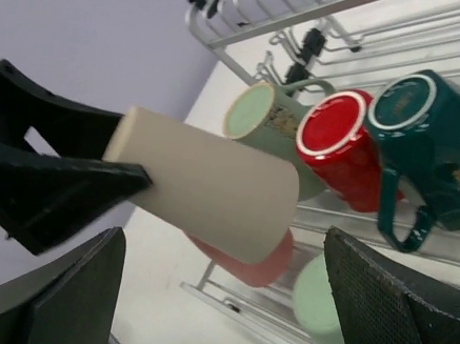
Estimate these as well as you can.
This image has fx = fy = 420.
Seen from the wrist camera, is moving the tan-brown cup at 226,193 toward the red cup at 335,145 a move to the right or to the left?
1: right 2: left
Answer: 1: right
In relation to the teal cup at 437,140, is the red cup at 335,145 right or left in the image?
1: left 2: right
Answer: 1: left
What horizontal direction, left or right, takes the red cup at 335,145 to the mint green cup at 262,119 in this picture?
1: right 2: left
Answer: 2: left
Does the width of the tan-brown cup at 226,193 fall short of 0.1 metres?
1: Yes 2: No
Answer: 1: Yes
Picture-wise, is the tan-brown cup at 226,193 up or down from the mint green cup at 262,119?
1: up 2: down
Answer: 2: down
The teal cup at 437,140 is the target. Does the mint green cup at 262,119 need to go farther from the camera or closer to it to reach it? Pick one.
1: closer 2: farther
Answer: 1: closer
